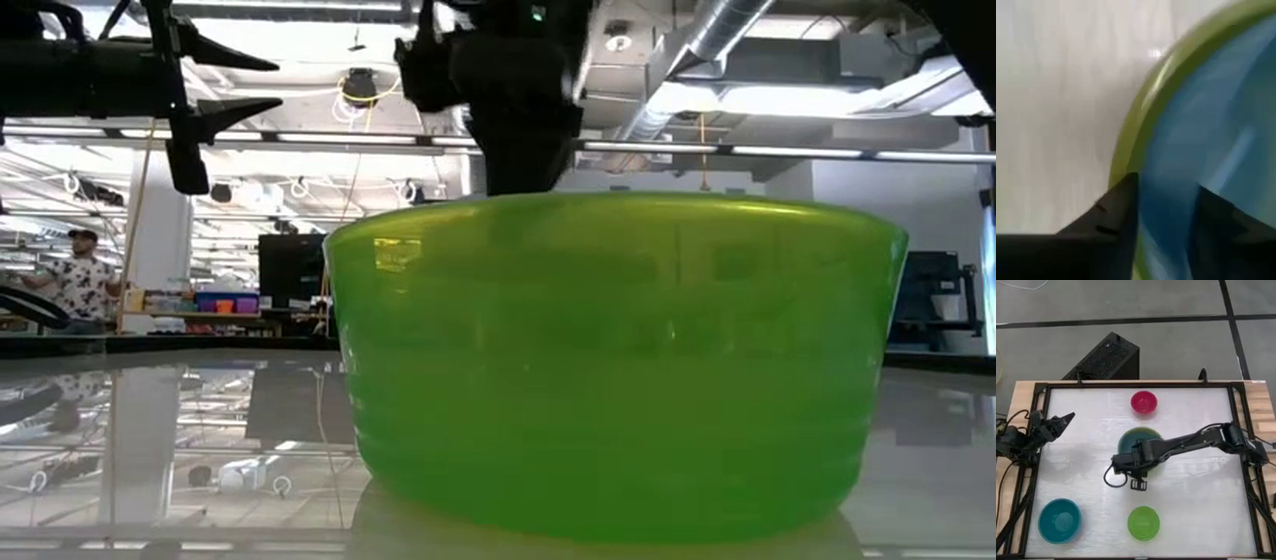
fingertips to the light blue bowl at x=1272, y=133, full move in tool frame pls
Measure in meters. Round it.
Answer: right 0.07 metres, then up 0.01 metres, then forward 0.04 metres
